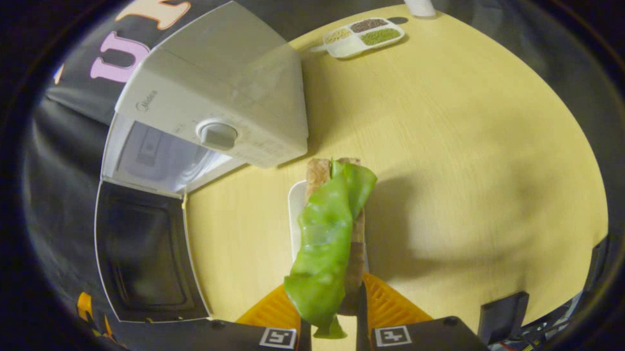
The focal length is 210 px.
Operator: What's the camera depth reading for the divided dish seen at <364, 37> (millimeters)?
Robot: It's about 292 mm away.
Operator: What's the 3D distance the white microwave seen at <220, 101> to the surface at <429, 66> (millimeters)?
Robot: Best guess: 278 mm.
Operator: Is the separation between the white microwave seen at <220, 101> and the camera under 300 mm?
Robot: yes
